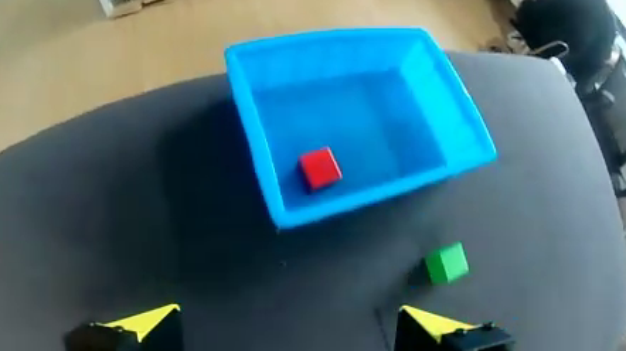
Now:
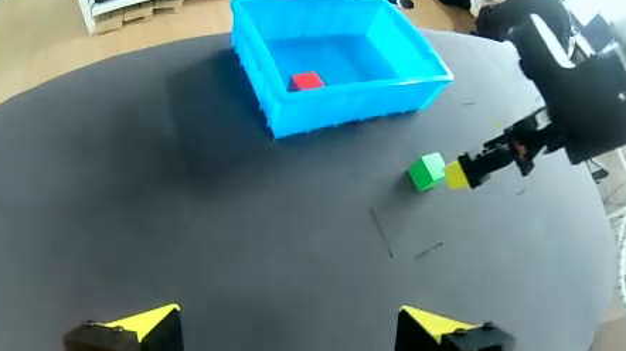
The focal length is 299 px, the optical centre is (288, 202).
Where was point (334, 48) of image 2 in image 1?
[359, 94]
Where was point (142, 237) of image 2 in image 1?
hidden
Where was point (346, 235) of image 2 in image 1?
[345, 336]
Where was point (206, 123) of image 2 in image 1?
[205, 206]
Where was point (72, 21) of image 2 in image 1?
[91, 4]
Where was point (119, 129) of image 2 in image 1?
[115, 207]
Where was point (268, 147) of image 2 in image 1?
[272, 239]
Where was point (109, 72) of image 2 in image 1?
[101, 128]
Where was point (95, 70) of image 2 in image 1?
[87, 123]
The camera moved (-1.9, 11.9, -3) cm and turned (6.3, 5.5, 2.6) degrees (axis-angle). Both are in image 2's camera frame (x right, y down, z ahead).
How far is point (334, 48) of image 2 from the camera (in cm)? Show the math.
Match in image 1: (359, 94)
Lens distortion: too large to triangulate
Estimated depth ≈ 36.5 cm
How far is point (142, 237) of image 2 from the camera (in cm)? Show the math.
Match in image 1: hidden, so can't triangulate
Estimated depth ≈ 24.0 cm
